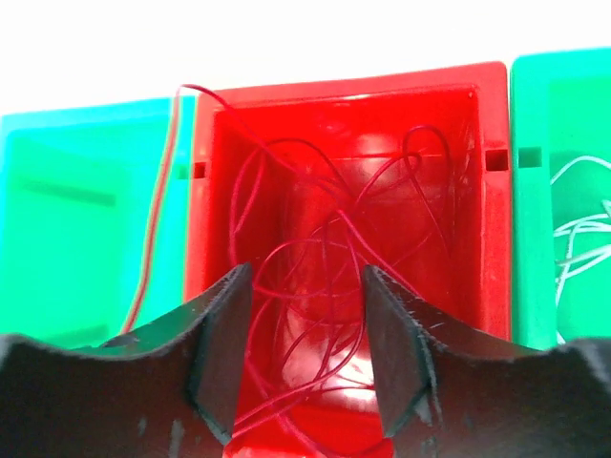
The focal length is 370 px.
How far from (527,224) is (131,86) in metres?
0.273

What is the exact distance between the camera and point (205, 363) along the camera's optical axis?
85 millimetres

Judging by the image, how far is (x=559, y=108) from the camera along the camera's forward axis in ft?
0.431

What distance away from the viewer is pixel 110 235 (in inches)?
9.83

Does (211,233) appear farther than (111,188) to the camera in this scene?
No

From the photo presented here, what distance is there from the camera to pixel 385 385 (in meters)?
0.108

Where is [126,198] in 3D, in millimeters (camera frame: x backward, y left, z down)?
(-254, 126, -22)

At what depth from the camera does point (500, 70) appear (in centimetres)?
12.3

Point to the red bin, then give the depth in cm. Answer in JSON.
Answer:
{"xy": [348, 85], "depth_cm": 13.8}

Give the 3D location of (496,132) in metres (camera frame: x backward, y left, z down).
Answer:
(-0.122, -0.062, -0.033)

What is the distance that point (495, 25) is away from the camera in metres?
0.201

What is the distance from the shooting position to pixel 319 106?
0.144 meters

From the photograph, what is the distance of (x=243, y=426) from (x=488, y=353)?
0.147 metres

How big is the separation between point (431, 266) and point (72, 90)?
0.968 feet

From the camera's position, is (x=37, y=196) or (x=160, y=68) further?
(x=160, y=68)

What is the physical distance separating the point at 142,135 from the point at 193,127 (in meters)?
0.047

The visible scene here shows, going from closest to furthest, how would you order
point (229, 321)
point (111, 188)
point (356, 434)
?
1. point (229, 321)
2. point (356, 434)
3. point (111, 188)

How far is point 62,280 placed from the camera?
0.219 meters
